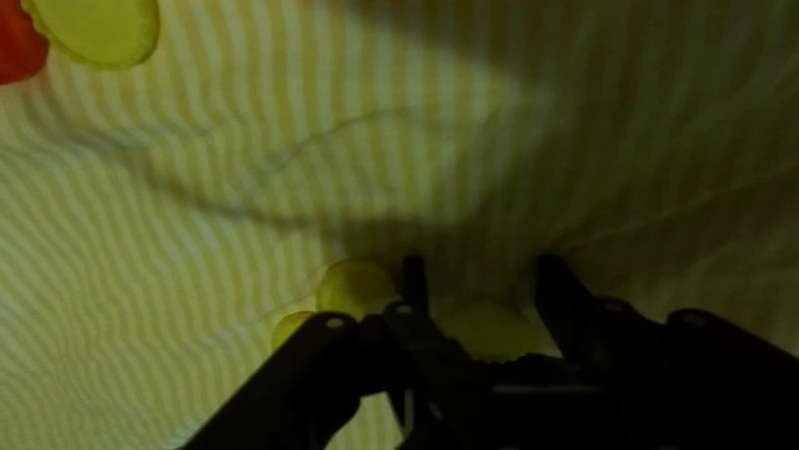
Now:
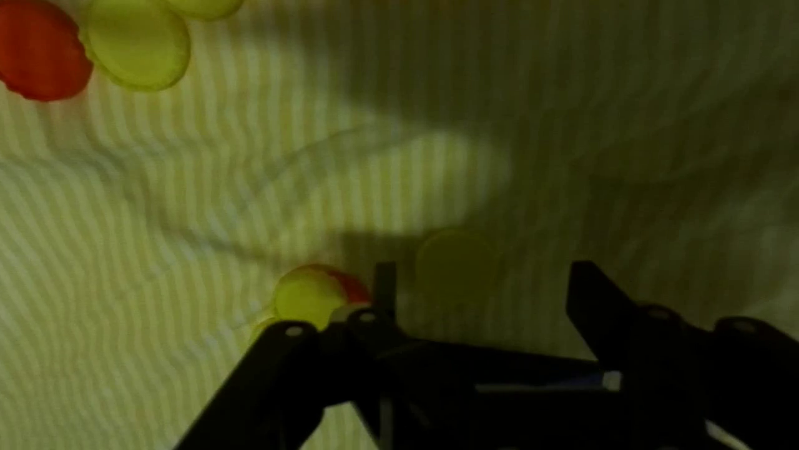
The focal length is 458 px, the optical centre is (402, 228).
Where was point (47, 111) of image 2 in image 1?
[9, 95]
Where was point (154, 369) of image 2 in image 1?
[169, 359]
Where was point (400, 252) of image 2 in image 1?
[425, 252]
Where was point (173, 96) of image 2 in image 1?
[146, 75]
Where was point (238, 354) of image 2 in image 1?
[252, 349]
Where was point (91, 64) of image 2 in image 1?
[46, 39]
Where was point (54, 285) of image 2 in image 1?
[56, 276]
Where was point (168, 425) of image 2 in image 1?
[186, 414]
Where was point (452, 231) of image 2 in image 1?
[487, 232]
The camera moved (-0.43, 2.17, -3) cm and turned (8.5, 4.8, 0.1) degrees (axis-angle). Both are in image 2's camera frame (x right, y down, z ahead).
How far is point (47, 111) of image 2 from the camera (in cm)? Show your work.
Match in image 1: (9, 95)
Lens distortion: small
With the camera's turn undone = (9, 95) rotated by (-8.5, -4.8, -0.1) degrees = (-48, 159)
Parallax in x = -48 - 47 = -95 px
Pixels from centre = -48 - 402 = -450 px
Depth = (focal length · move right - pixels from centre · move ahead) / parallax = (458 · (-0.43) - (-450) · (-3)) / (-95) = (-196.94 - 1350) / (-95) = -1546.94 / (-95) = 16.3 cm
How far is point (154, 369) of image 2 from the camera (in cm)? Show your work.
Match in image 1: (169, 359)
Lens distortion: small
With the camera's turn undone = (169, 359) rotated by (-8.5, -4.8, -0.1) degrees = (103, 446)
Parallax in y = 446 - 369 = 77 px
Pixels from centre = 446 - 228 = 218 px
Depth = (focal length · move down - pixels from centre · move ahead) / parallax = (458 · 2.17 - 218 · (-3)) / 77 = (993.86 - (-654)) / 77 = 1647.86 / 77 = 21.4 cm
